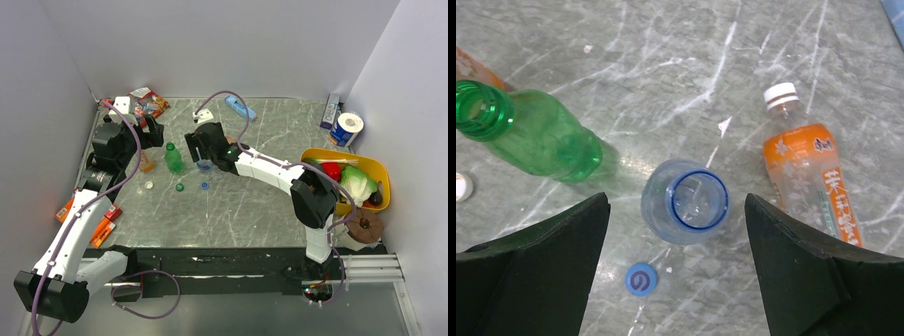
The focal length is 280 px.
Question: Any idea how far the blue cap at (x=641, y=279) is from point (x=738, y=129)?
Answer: about 7.3 inches

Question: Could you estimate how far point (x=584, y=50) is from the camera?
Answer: about 12.2 inches

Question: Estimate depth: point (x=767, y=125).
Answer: about 11.9 inches

